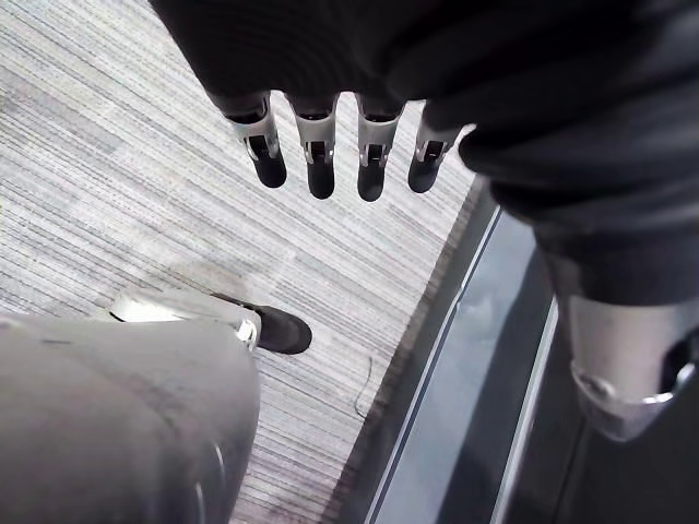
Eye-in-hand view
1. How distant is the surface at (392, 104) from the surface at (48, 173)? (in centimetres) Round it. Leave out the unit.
61
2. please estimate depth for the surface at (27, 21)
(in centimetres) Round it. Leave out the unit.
50
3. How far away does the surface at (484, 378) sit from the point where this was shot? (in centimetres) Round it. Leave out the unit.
54
